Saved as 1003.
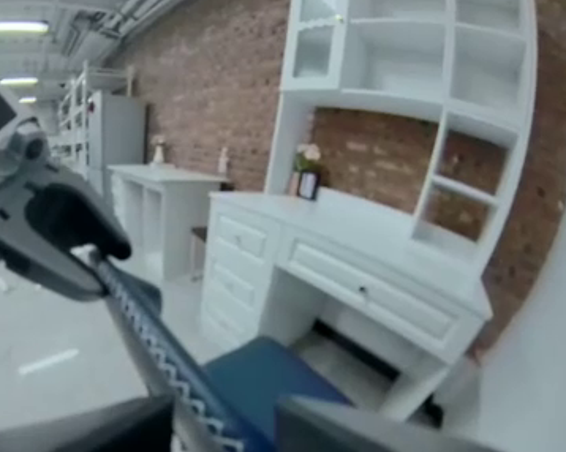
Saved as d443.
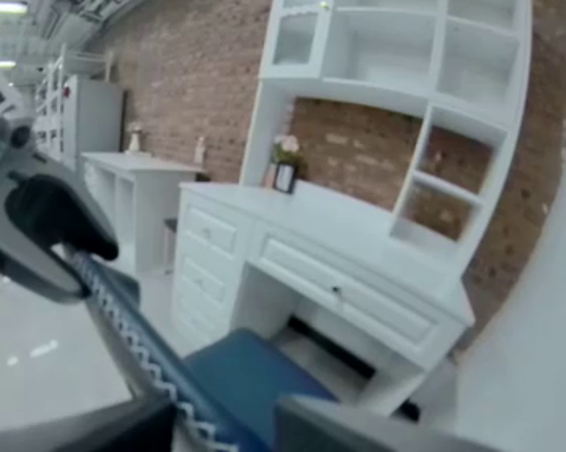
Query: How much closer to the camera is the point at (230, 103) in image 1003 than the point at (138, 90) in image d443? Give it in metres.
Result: 0.34 m
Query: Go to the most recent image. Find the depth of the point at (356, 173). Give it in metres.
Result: 1.23 m
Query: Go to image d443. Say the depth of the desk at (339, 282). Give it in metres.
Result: 0.61 m
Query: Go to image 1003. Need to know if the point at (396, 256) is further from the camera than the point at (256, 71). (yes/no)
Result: No
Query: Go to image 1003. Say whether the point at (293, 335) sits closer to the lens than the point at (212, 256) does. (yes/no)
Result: No
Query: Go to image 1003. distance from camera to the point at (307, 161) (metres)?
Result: 1.32 m
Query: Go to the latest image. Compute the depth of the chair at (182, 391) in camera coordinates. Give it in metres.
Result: 0.08 m
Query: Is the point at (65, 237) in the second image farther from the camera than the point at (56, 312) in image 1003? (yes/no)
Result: No
